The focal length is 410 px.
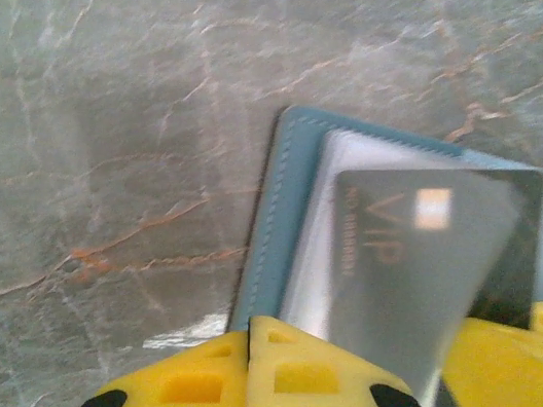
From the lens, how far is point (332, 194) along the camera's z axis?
0.114m

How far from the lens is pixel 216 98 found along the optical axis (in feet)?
0.348

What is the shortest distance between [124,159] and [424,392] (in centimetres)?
10.4

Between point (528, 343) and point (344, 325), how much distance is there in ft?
0.143

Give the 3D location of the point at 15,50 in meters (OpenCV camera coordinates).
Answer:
(-0.060, -0.036, 0.090)

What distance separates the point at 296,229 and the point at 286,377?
53mm

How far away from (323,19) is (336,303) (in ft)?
0.258

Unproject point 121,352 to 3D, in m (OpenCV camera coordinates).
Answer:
(-0.042, 0.041, 0.111)

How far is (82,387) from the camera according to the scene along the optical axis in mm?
109

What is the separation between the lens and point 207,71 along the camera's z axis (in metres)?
0.104

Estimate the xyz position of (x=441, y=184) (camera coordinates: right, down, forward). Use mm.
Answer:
(45, -5, 110)

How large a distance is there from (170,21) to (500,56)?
0.339 ft

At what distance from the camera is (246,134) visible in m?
0.110

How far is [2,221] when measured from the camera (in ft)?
0.313

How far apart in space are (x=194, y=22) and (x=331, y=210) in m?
0.062

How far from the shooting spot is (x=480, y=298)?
0.365ft

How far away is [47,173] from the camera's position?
97mm

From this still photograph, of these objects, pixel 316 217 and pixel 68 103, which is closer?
pixel 68 103

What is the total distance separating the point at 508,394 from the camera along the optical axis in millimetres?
100
